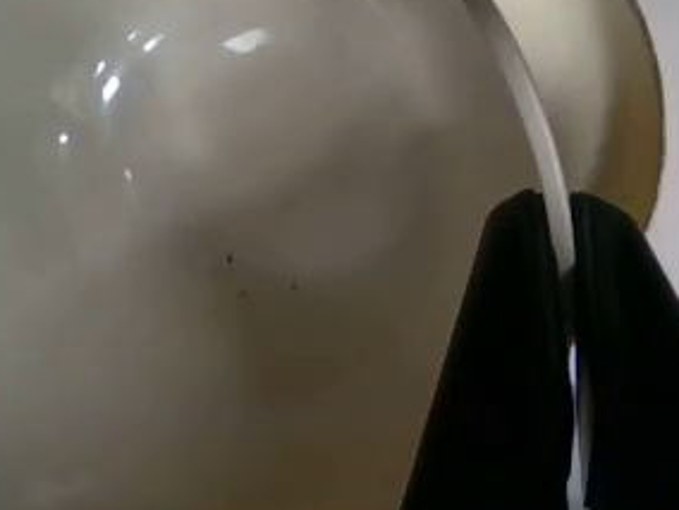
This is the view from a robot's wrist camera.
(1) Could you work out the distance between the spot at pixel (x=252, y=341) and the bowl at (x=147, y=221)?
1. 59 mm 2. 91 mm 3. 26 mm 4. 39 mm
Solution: 4.
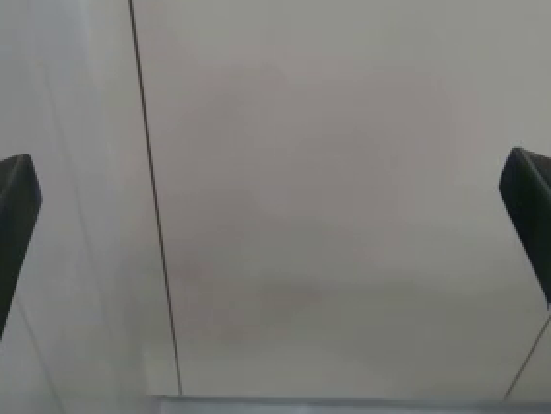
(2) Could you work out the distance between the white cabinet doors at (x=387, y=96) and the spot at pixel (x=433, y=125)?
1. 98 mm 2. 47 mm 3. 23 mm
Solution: 2.
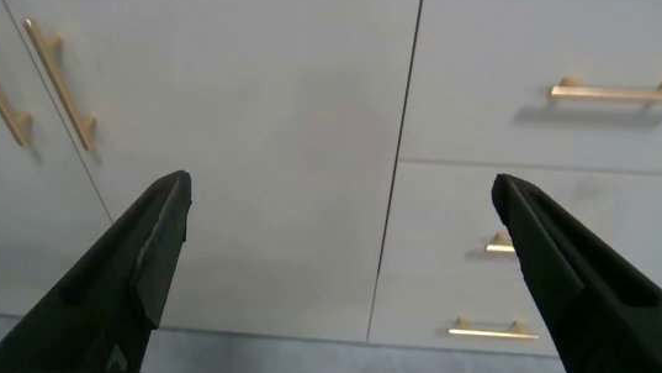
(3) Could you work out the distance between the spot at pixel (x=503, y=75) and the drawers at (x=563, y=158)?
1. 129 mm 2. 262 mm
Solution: 1.
